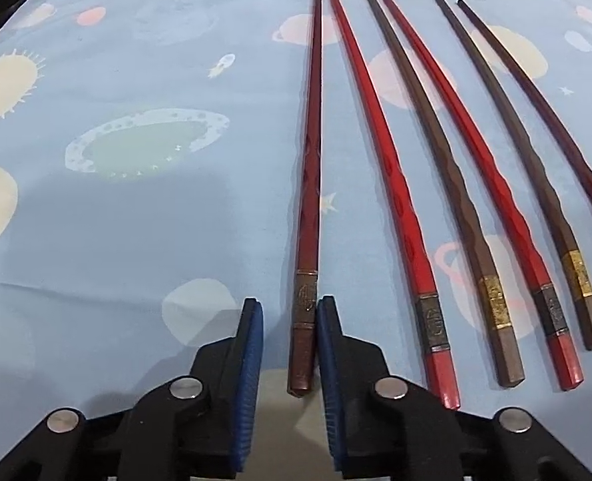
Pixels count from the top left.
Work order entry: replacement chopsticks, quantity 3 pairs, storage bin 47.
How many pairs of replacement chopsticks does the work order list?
3 pairs
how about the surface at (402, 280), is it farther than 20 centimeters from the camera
no
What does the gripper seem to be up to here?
Picking up a chopstick-like stick
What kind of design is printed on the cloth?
Pastel space shapes, like planets and stars
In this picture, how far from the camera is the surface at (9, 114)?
From the viewpoint of this photo, the surface at (9, 114) is 17.4 centimeters away.
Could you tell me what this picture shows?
A black two-fingered gripper is positioned around the end of one of several red and brown sticks, which look like chopsticks, lying on a light blue patterned cloth.
